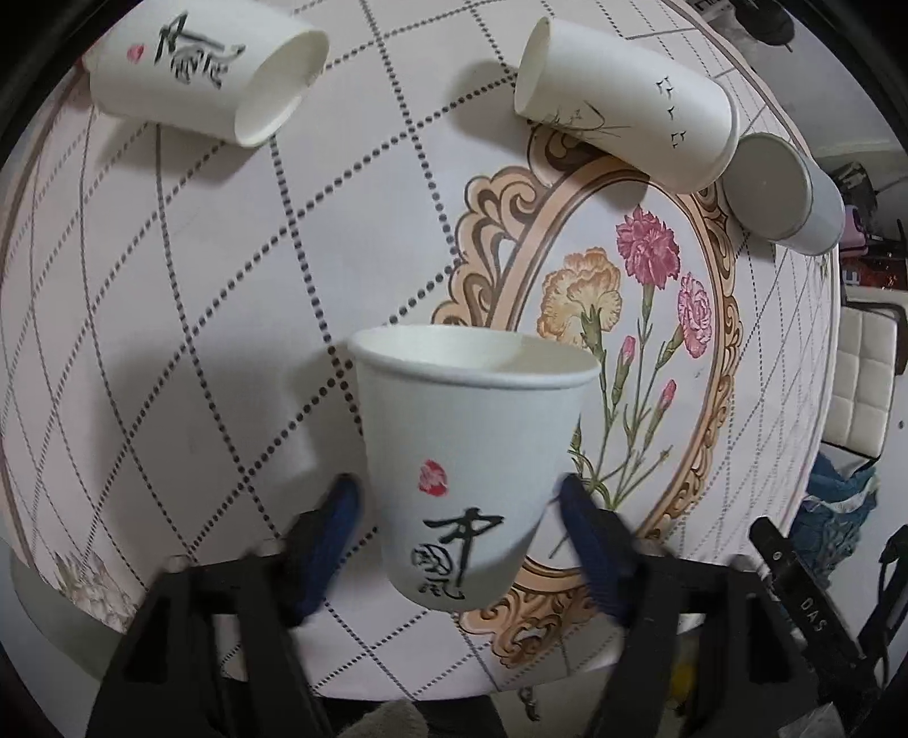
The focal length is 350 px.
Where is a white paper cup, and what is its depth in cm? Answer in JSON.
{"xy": [471, 416], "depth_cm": 7.3}
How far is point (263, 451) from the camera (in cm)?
12.3
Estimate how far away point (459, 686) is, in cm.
17.6
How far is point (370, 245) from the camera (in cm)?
12.1
